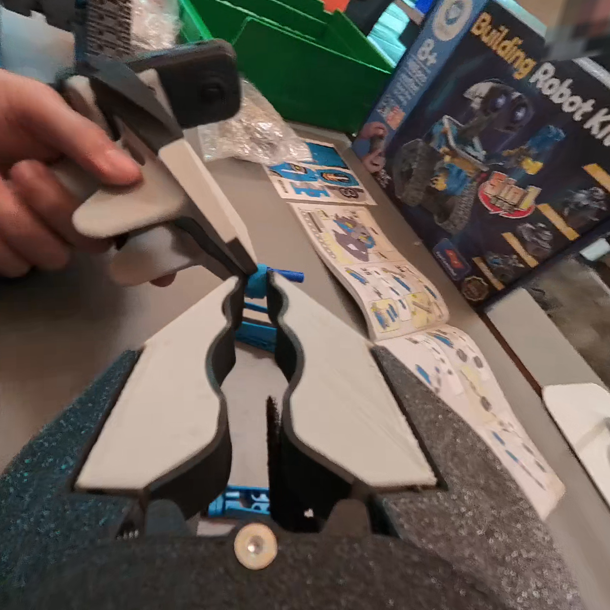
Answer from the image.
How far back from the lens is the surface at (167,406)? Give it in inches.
2.9 inches

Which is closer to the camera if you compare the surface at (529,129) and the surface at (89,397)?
The surface at (89,397)

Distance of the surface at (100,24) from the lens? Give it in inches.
12.3 inches

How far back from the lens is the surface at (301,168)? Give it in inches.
18.8 inches

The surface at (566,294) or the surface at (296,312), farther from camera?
The surface at (566,294)

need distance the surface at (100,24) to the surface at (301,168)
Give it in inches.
10.0 inches

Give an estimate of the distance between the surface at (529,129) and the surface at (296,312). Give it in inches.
16.4 inches

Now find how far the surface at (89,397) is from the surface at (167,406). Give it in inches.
0.7 inches

